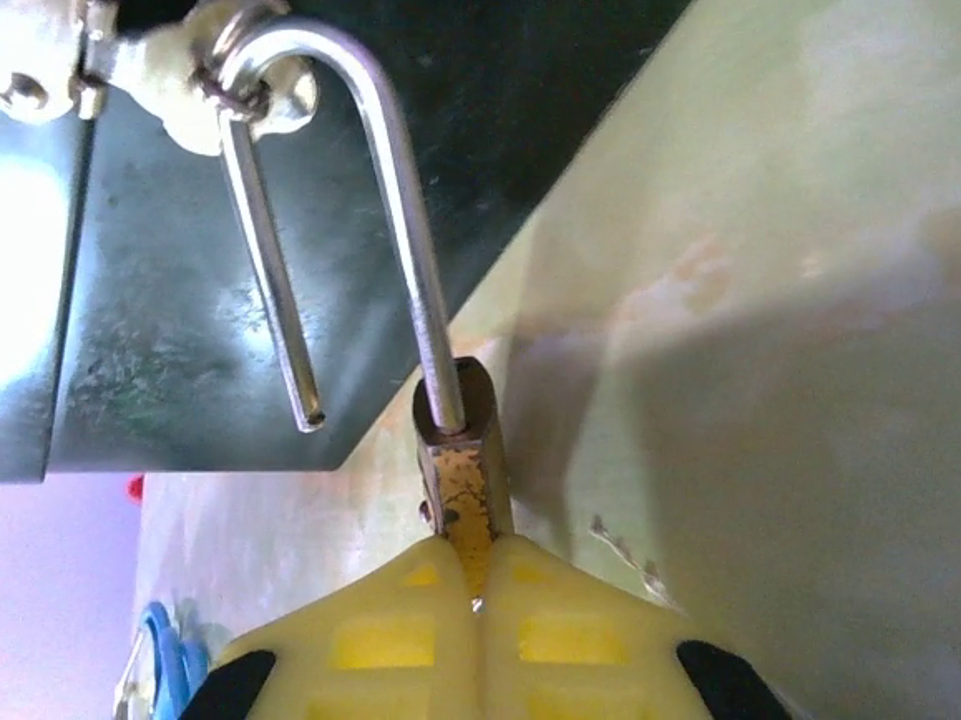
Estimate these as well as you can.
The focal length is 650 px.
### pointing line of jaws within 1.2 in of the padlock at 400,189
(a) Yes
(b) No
(b) No

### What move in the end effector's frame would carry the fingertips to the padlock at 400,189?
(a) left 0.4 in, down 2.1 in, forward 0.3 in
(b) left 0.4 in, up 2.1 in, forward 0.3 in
(b) left 0.4 in, up 2.1 in, forward 0.3 in

